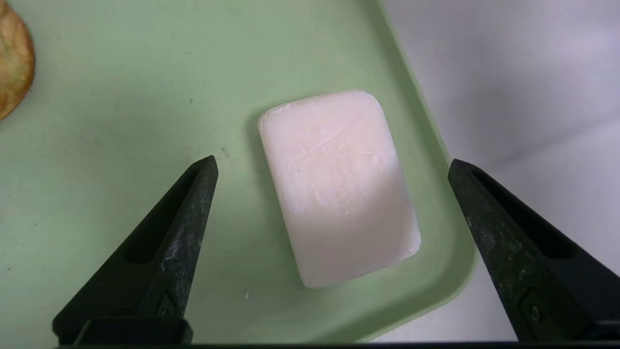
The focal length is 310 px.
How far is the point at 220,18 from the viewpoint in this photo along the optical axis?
17.3 centimetres

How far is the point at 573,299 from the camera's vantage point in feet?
0.213

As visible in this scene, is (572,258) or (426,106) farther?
(426,106)

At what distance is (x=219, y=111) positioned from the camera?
0.167 meters

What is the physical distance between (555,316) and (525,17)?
0.204 meters

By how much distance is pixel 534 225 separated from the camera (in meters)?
0.085

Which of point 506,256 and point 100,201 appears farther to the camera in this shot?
point 100,201

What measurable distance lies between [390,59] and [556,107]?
11.2 cm

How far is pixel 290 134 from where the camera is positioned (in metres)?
0.142

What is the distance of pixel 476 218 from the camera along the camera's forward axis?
0.102 meters

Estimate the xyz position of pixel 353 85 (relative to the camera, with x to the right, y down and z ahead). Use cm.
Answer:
(2.5, -5.2, 17.8)

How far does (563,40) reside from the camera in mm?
200

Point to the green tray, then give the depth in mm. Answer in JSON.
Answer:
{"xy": [96, 121], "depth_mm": 159}

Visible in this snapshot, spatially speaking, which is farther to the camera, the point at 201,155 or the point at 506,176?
the point at 506,176

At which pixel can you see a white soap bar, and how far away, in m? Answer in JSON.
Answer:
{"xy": [339, 186], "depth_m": 0.142}

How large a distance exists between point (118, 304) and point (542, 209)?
0.709 feet

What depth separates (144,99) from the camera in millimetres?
163

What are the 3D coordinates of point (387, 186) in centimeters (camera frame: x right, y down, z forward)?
(3.6, 0.5, 14.5)

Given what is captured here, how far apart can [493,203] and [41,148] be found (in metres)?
0.201
